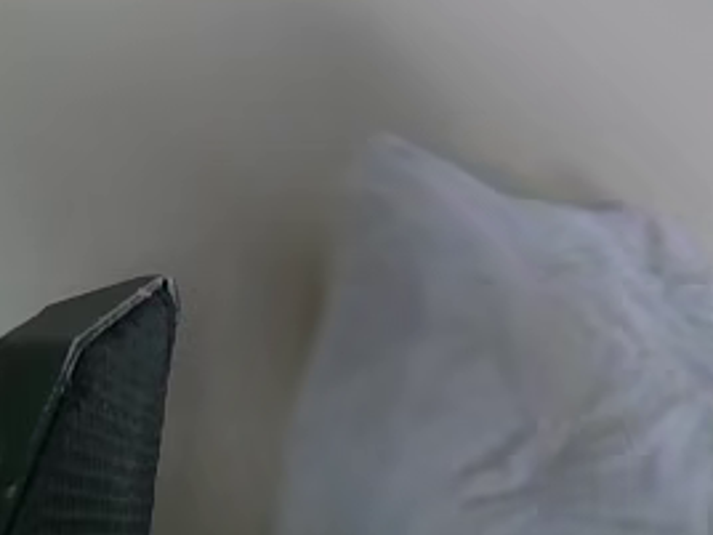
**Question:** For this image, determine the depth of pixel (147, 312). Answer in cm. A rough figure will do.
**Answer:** 9

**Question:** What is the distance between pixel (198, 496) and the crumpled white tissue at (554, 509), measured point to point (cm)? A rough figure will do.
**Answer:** 4

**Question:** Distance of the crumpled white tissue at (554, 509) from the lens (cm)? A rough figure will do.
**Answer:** 11

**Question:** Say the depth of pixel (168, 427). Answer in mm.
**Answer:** 105

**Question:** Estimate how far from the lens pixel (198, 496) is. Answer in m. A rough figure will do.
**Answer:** 0.10

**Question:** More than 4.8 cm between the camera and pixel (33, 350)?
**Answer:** yes

